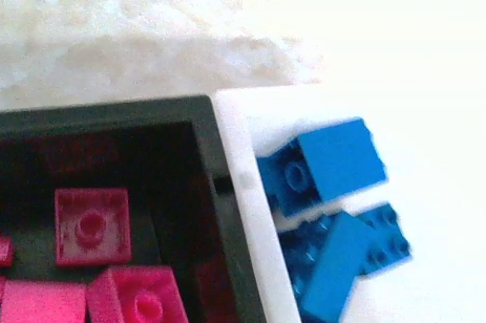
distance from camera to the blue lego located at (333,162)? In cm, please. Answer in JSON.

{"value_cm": 17.6}

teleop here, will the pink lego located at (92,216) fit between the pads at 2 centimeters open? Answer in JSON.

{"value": false}

